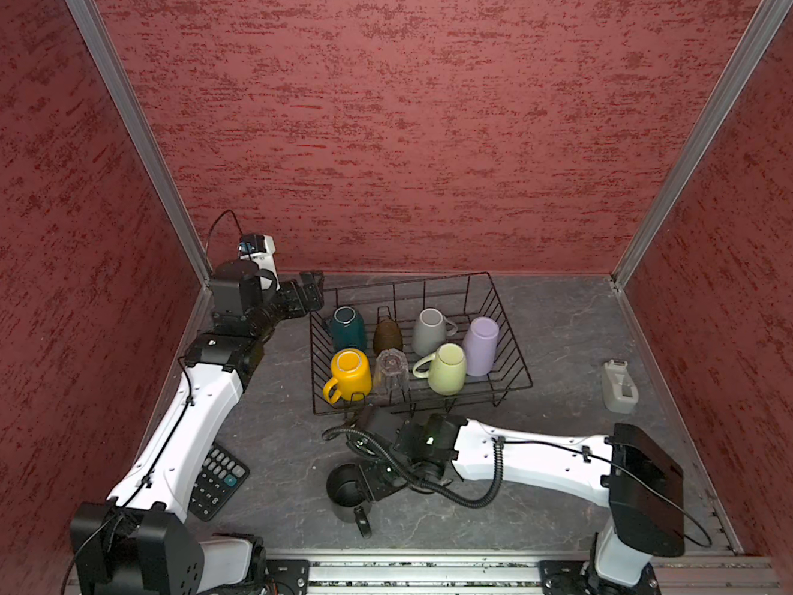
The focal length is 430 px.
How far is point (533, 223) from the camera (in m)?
1.13
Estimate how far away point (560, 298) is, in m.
1.21
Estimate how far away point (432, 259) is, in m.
1.24
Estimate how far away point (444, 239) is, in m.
1.17
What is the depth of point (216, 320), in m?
0.59
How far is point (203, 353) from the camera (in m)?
0.55
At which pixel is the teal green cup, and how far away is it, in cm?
(347, 327), 95.1 cm
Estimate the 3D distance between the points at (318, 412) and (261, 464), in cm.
18.1
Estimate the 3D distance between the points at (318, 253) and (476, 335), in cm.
53.6
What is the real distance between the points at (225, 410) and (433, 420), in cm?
26.9
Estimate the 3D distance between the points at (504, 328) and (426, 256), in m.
0.34
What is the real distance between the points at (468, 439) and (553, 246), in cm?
80.9
